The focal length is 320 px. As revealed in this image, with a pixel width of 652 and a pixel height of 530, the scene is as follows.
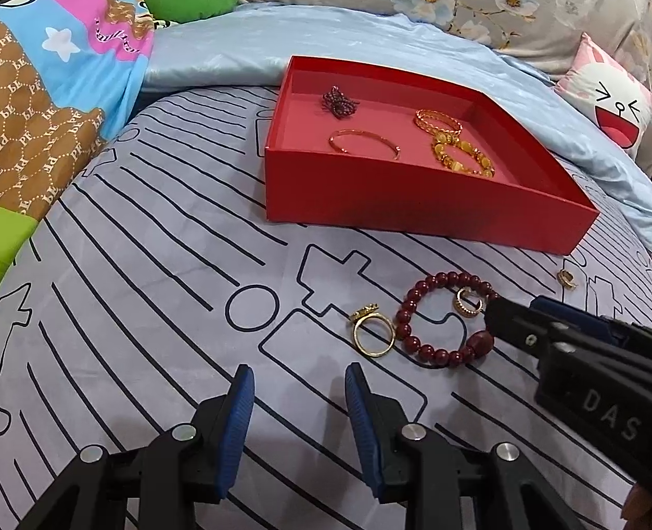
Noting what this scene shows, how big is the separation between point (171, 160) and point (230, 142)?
5.1cm

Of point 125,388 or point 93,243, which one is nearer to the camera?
point 125,388

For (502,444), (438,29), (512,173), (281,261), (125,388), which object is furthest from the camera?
(438,29)

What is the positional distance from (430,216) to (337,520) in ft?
0.537

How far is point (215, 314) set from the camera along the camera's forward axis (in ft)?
0.465

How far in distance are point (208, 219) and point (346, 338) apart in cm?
10.8

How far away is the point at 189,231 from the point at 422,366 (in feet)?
0.476

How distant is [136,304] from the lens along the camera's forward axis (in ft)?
0.451

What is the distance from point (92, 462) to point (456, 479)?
0.287ft

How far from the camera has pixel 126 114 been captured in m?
0.286

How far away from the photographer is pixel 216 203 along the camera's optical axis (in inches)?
7.59

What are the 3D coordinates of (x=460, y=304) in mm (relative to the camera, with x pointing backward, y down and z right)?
(-161, 20, 72)

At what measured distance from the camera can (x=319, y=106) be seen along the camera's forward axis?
0.312 metres

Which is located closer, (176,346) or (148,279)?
(176,346)

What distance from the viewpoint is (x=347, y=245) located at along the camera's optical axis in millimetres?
181

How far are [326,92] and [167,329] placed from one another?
0.314 meters

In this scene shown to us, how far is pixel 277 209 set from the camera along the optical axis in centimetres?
17.6

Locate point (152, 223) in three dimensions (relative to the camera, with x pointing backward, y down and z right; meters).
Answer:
(-0.175, -0.027, -0.105)

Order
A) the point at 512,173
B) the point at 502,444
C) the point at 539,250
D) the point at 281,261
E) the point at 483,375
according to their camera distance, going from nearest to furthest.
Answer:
1. the point at 502,444
2. the point at 483,375
3. the point at 281,261
4. the point at 539,250
5. the point at 512,173

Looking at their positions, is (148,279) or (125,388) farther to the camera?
(148,279)

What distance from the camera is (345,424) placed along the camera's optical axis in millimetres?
118

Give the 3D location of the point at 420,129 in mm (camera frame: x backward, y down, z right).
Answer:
(-310, -144, 102)

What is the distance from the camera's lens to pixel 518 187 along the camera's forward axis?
162 mm
